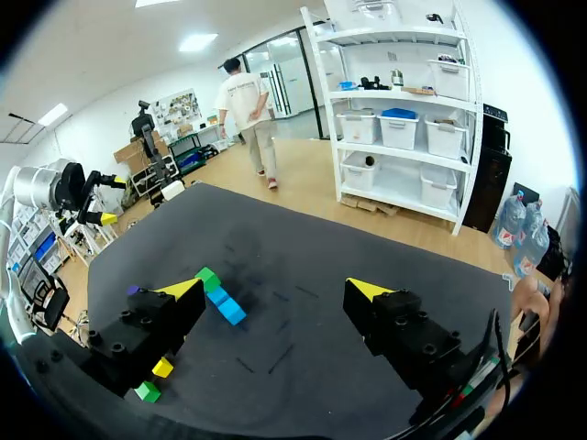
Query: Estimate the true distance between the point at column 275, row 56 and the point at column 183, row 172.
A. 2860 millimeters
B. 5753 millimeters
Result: A
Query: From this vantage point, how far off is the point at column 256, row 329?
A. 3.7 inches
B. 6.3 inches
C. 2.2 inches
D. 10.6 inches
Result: D
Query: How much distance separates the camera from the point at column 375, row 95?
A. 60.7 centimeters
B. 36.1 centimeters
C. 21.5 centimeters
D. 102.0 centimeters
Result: D
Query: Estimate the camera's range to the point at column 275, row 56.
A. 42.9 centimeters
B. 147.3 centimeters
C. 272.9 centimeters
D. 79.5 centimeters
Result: C
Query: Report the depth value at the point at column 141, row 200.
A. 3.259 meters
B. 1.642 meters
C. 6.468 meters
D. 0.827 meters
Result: A
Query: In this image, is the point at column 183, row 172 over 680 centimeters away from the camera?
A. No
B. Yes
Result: A
